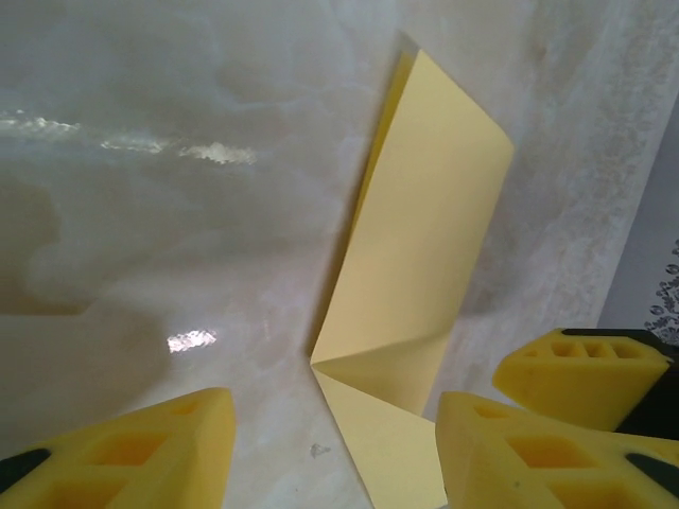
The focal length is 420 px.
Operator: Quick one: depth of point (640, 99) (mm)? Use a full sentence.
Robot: The distance between the camera and point (640, 99) comes out to 333 millimeters.
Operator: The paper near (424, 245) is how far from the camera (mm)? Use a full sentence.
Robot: The distance between the camera and the paper near (424, 245) comes out to 163 millimeters.
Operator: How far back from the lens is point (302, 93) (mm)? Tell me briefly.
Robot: From the lens, point (302, 93) is about 101 millimeters away.
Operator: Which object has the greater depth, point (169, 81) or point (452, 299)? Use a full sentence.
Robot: Of point (169, 81) and point (452, 299), the one farther from the camera is point (452, 299).
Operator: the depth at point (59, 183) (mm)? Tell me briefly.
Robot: The depth at point (59, 183) is 71 millimeters.
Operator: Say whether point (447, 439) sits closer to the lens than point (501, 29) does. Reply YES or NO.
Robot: YES.
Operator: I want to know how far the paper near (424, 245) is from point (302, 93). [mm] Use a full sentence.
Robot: The distance from the paper near (424, 245) to point (302, 93) is 83 millimeters.
